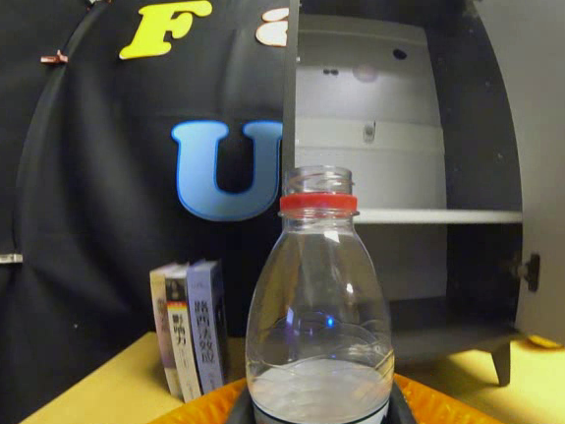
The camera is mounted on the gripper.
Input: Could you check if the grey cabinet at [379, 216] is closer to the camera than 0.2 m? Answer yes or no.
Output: no
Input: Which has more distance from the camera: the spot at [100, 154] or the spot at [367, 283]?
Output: the spot at [100, 154]
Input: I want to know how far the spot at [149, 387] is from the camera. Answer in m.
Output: 0.455 m
